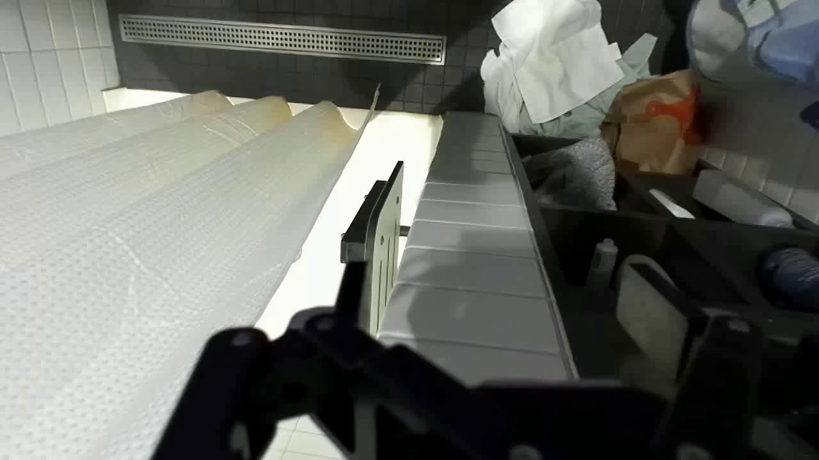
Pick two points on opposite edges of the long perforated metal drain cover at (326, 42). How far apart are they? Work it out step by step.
Actual size: about 95.0 cm
Edges: (119, 27), (446, 51)
Size in the image = sqrt((446 - 119)^2 + (51 - 27)^2) = 328 px
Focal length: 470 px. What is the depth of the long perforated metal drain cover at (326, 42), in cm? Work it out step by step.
Depth = focal length * actual size / size in the image = 470 * 95.0 / 328 = 136.1 cm
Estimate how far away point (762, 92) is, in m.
0.85
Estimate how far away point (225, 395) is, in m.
0.09
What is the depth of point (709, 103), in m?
0.99
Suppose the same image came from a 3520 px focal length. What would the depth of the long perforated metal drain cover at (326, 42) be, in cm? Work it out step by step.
Depth = focal length * actual size / size in the image = 3520 * 95.0 / 328 = 1019.5 cm
